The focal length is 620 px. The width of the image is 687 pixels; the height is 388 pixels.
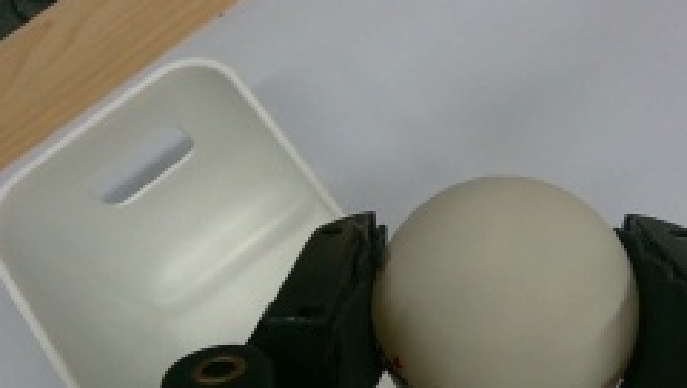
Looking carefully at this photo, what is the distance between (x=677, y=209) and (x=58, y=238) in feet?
0.819

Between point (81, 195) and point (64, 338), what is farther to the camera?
point (81, 195)

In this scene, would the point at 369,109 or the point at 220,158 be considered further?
the point at 369,109

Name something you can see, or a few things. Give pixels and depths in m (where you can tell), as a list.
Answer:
- ball (505, 306)
- bin (109, 258): 0.270 m

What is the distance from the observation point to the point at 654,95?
0.274 meters

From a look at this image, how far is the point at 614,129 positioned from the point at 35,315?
23.9cm

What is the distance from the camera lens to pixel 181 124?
0.245 meters

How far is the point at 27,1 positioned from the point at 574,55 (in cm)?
129.7

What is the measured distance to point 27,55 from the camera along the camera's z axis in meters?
0.405

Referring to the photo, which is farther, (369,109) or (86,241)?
(369,109)

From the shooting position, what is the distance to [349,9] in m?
0.332

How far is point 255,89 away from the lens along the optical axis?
329 mm

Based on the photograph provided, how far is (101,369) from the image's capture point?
0.713 ft

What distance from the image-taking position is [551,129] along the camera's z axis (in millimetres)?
281

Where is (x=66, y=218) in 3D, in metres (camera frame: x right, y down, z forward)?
(-0.100, 0.010, 0.246)

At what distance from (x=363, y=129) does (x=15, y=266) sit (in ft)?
0.508

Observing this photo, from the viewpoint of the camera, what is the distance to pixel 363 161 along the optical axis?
299mm

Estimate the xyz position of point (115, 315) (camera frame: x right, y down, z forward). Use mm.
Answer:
(-90, 49, 260)
